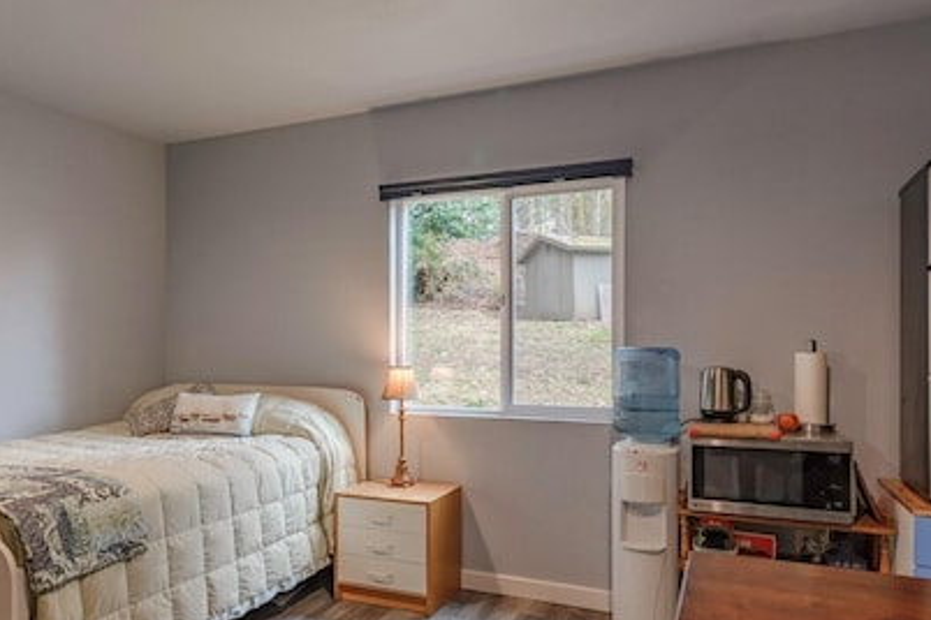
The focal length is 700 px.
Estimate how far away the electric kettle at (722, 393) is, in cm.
291.4
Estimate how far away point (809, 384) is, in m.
2.77
